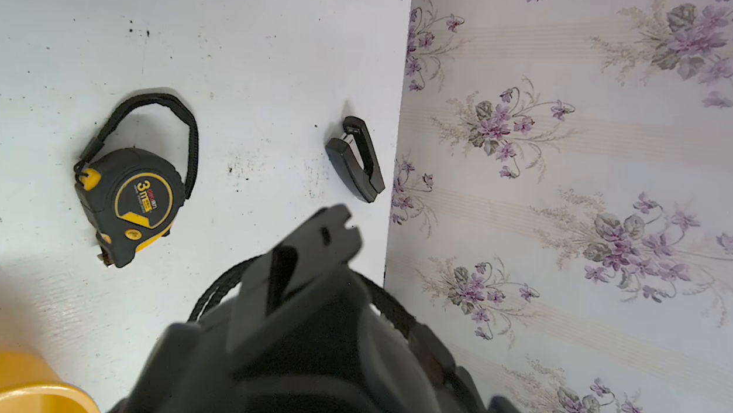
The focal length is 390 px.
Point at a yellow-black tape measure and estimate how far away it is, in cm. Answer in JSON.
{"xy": [131, 188], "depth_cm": 26.0}
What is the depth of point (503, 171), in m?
0.548
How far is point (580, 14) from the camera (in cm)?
46.4
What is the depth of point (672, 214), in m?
0.436
